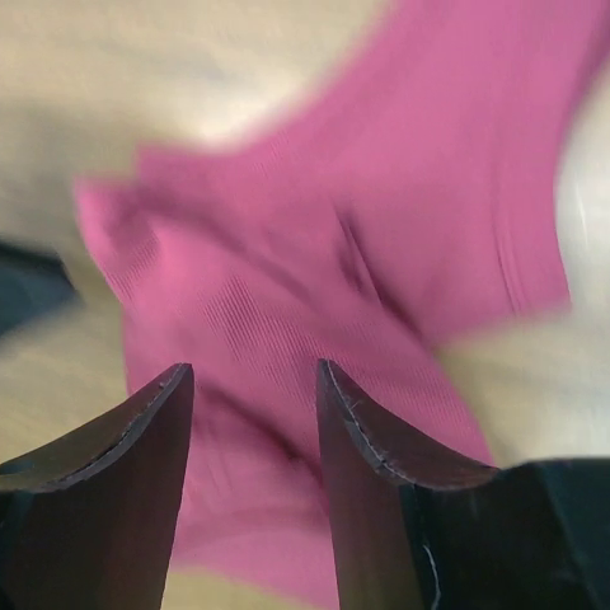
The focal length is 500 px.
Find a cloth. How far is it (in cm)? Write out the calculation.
Pixel: (383, 228)
Endpoints: (77, 190), (516, 313)
Apparent span = sqrt((516 - 77)^2 + (313 - 190)^2) = 456 px
Physical span: about 21.0 cm
Distance from the camera = focal length * physical span / apparent span = 500 * 21.0 / 456 = 23.0 cm
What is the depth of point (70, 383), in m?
0.303
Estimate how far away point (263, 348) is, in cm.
23.5
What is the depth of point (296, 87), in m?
0.219
